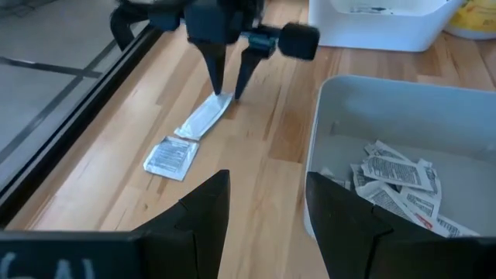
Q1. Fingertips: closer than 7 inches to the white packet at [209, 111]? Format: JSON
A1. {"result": false}

